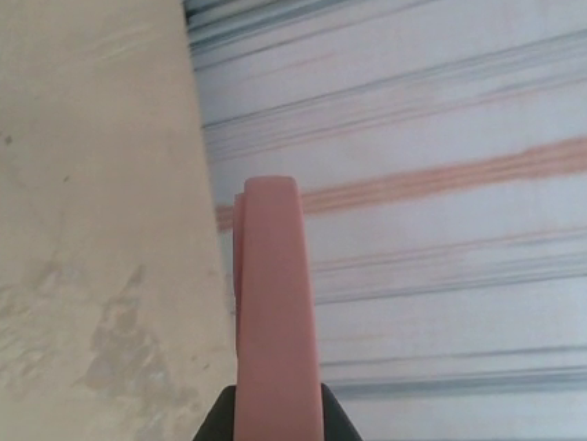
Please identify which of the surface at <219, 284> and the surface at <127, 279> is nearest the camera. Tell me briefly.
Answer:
Should be the surface at <127, 279>.
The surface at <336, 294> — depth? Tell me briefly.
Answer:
Around 63.8 centimetres.
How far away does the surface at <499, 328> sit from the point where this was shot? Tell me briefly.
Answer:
It's about 58.3 centimetres away.
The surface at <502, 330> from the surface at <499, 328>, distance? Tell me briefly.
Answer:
Best guess: 0.3 centimetres.
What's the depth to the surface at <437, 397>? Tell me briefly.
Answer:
The depth is 60.8 centimetres.
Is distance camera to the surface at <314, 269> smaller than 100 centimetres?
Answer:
Yes
